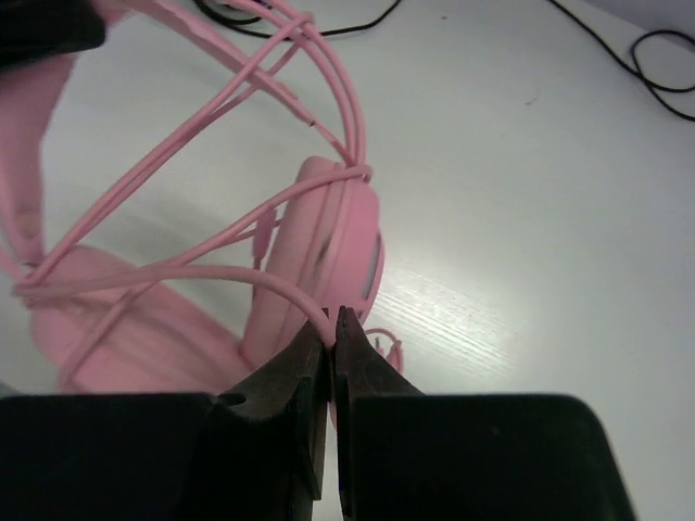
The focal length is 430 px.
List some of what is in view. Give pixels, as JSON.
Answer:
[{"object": "cable", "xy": [277, 284]}]

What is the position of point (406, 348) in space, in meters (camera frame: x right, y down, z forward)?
(0.053, 0.079, 0.395)

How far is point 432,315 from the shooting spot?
1.336 ft

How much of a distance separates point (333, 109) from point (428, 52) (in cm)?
14.0

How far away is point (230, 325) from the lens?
0.385 m

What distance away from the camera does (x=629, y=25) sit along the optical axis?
0.547 m

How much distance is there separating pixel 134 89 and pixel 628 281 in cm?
55.0

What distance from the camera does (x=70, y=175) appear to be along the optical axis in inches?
16.13

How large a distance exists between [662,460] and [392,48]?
50.2 cm

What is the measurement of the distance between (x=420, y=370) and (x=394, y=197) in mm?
173

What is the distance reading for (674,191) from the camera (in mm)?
478

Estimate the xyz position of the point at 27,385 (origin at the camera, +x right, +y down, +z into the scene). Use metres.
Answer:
(-0.269, 0.102, 0.354)

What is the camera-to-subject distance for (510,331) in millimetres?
410

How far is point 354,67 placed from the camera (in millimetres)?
480

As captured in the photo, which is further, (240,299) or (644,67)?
(644,67)

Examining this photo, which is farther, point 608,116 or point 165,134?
point 608,116

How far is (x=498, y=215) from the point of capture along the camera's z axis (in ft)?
1.461

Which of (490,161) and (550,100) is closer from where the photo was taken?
(490,161)
